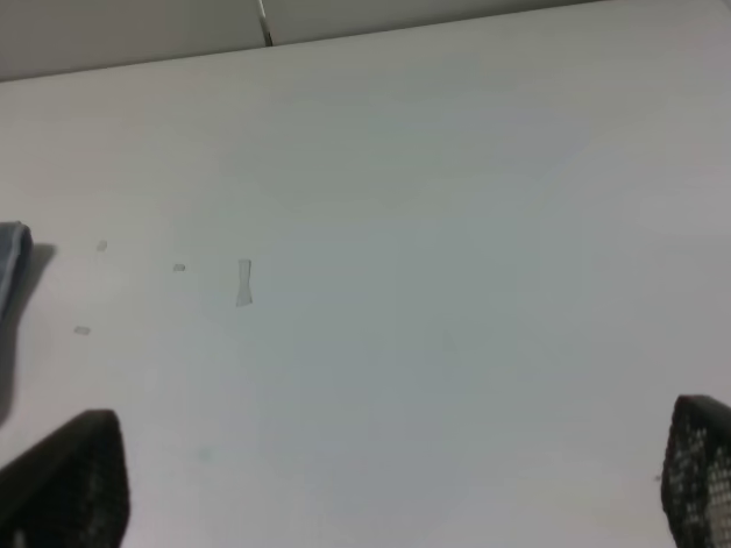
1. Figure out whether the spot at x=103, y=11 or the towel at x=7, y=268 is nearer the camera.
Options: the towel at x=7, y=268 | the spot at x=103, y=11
the towel at x=7, y=268
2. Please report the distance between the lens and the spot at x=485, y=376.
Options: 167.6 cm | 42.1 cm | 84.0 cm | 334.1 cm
42.1 cm
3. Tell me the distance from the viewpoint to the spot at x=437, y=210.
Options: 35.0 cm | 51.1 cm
51.1 cm
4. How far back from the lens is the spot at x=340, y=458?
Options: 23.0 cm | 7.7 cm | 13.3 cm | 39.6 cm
39.6 cm
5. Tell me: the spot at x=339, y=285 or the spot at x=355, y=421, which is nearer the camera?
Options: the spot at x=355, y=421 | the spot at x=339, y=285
the spot at x=355, y=421
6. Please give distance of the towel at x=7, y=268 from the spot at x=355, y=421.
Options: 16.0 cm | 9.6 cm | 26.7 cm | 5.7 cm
26.7 cm
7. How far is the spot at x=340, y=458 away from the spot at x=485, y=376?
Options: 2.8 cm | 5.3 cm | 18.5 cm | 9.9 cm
9.9 cm
